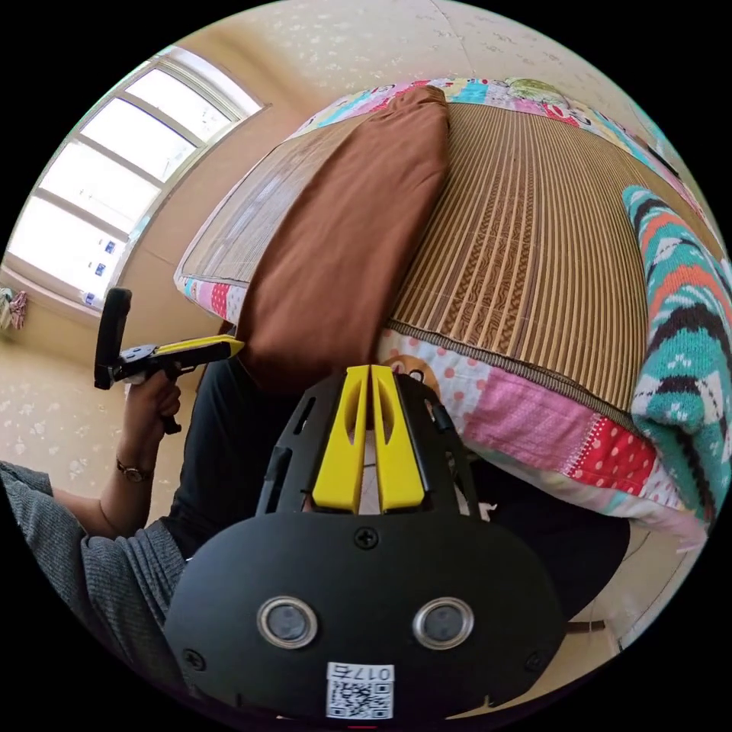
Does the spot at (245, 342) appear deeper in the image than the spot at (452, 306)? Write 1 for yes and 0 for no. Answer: 1
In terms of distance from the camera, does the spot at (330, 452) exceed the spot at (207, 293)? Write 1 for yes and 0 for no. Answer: 0
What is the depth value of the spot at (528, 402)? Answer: 137mm.
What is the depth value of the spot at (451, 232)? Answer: 200mm.
